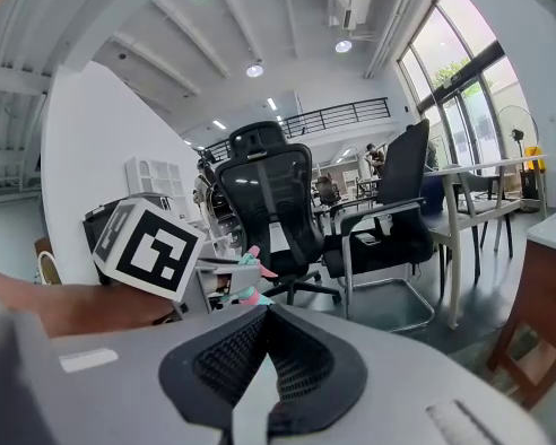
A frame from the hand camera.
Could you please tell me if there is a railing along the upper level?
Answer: Yes, there is.
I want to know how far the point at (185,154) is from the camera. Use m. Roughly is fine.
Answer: It's about 3.5 m away.
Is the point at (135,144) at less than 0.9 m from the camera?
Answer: nope
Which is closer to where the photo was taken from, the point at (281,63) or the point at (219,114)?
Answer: Looks like the point at (281,63).
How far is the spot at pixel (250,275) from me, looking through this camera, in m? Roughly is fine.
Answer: It's 0.2 m away.
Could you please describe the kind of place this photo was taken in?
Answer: It appears to be a spacious indoor office or workshop with a high white ceiling and tall windows.
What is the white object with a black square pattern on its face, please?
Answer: It is a cube with a black-and-white fiducial marker on it.
